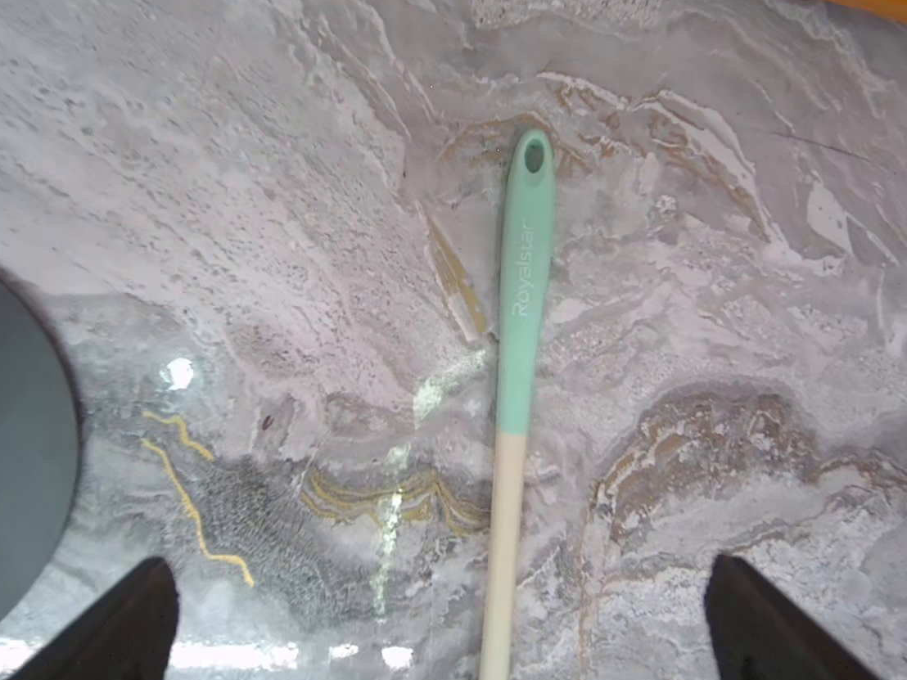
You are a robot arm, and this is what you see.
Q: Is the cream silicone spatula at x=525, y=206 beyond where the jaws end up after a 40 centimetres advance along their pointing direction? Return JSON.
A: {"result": false}
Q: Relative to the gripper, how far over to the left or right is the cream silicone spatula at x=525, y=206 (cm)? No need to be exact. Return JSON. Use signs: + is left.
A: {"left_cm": -3}
